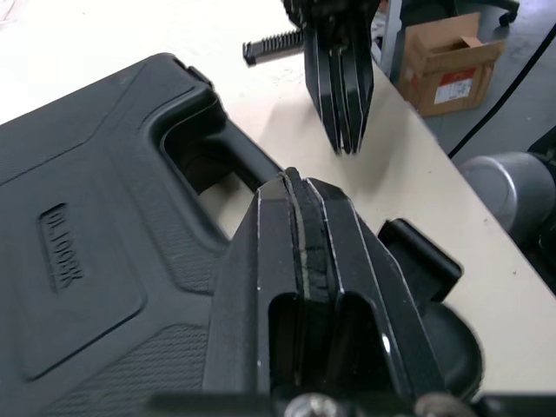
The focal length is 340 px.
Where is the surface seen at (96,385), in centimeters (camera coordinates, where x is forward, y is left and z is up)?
(10.0, 5.3, -5.3)

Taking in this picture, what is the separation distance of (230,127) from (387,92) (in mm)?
140

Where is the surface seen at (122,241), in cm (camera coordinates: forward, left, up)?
(13.0, 5.9, -1.4)

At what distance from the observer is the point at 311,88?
7.76 inches

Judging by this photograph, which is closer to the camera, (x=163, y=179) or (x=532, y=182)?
(x=163, y=179)

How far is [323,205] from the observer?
0.243 feet

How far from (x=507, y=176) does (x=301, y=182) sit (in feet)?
1.032

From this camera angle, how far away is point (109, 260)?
0.126 metres

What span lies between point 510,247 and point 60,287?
0.674ft

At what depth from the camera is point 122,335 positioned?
108mm

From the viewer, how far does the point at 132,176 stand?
0.498 ft

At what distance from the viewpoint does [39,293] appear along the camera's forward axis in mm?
122

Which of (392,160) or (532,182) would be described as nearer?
(392,160)

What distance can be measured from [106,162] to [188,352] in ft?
0.336

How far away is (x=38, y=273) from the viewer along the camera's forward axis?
127 mm

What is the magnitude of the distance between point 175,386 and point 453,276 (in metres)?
0.089

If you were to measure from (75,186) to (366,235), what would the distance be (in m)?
0.139

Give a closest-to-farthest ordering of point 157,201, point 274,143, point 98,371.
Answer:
point 98,371
point 157,201
point 274,143

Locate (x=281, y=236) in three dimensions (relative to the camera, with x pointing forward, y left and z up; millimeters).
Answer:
(66, -1, -6)

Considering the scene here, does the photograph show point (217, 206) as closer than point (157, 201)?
No

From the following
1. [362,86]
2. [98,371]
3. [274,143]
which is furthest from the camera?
[274,143]

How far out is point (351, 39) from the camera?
18.4 cm

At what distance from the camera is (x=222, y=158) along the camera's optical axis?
0.205 m
